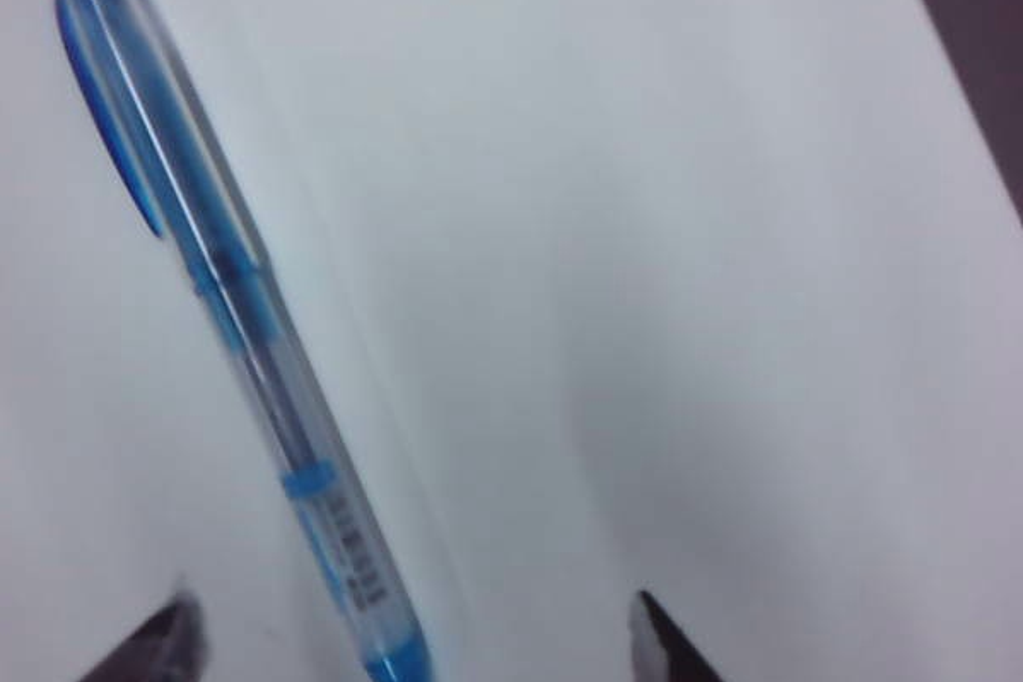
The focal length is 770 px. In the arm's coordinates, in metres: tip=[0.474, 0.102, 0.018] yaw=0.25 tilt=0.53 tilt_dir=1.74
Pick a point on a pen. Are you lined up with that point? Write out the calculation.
Pen: pixel (137, 88)
Going straight down, the gripper lands at: (430, 490)
Gap right in the picture: about -0.054 m
Gap up in the picture: about 0.075 m
Picture right, in the arm's axes = (cos(yaw), sin(yaw)) = (cos(0.25), sin(0.25)) = (0.969, 0.247)
Picture up, in the arm's axes = (-sin(yaw), cos(yaw)) = (-0.247, 0.969)
Move = gap right * picture right + gap up * picture up = -0.054 * (0.969, 0.247) + 0.075 * (-0.247, 0.969) = (-0.071, 0.059) m
Goal = tip + move = (0.474, 0.102) + (-0.071, 0.059) = (0.403, 0.161) m
Length of the move = sqrt((-0.071)^2 + 0.059^2) = 0.092 m
Lined up (within 0.02 m)? 0.092 >= 0.02, so no
